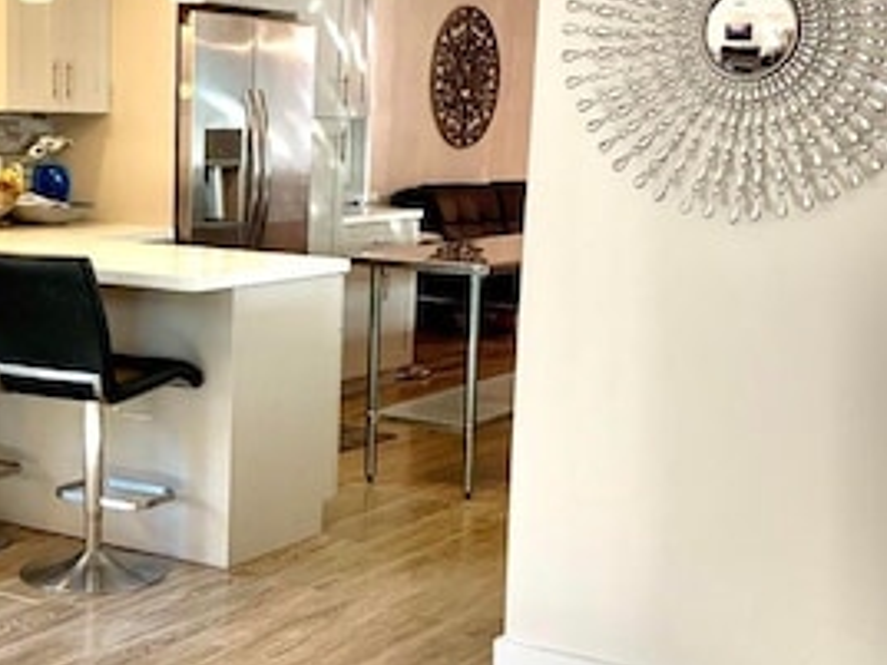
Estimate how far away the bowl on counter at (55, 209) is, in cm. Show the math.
Opposite edges: (13, 204), (89, 218)
Physical span ~ 31.8 cm
Span in the image = sqrt((89 - 13)**2 + (218 - 204)**2) = 77 px
Focal length ~ 1600 px
Distance from the camera = focal length * physical span / span in the image = 1600 * 31.8 / 77 = 660.8 cm
